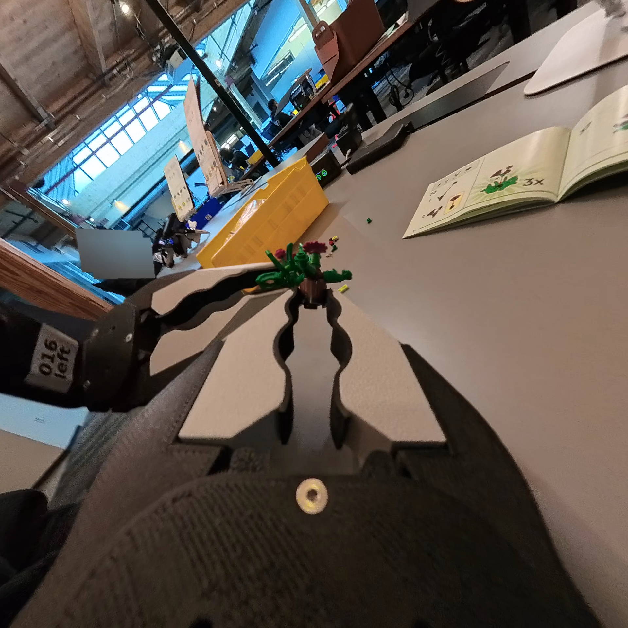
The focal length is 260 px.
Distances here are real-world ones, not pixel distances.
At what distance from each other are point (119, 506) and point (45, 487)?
4.490 meters

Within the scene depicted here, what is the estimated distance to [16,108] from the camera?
3860 mm

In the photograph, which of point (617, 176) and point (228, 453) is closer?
point (228, 453)

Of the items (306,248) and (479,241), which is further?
(479,241)

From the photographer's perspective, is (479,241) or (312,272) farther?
(479,241)

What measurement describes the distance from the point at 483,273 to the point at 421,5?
0.410m

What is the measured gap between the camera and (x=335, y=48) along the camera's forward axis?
180.9 centimetres

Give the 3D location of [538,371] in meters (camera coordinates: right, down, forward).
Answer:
(0.127, 0.033, 0.148)

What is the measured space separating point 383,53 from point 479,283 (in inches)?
80.26

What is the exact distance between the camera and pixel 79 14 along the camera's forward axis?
3.406 m

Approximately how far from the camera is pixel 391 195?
410mm

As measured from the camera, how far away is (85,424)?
3.599 m

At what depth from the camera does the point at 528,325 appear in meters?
0.167

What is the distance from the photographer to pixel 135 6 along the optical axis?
413.8 cm

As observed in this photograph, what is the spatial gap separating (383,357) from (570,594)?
0.058 m

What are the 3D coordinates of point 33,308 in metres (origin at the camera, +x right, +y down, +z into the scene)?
(-1.177, -0.023, 1.107)

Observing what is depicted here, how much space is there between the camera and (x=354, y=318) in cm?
10.7
